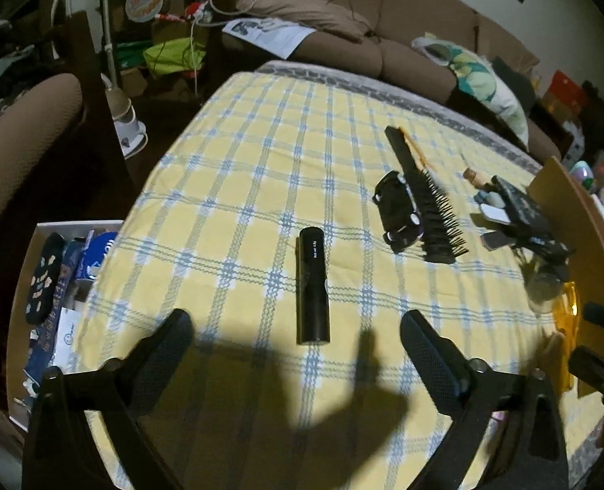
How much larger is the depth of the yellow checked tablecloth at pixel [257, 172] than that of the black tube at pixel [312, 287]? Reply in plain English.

The additional distance from the camera to the yellow checked tablecloth at pixel [257, 172], beyond the black tube at pixel [312, 287], is 6 cm.

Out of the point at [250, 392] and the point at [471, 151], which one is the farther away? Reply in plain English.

Between the point at [250, 392] and the point at [471, 151], the greater distance from the camera belongs to the point at [471, 151].

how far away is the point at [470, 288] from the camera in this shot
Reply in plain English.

Seen from the camera, the point at [470, 288] lies at a depth of 17 cm.

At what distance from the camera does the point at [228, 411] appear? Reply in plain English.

Looking through the camera, the point at [228, 411] is about 11 cm away.

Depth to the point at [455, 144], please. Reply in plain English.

The depth at the point at [455, 144] is 31 cm.

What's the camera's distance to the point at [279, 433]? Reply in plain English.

The distance from the camera to the point at [279, 433] comes out to 10 cm.

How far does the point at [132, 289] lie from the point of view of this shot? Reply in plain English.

Measured from the camera, the point at [132, 289] is 13 cm away.

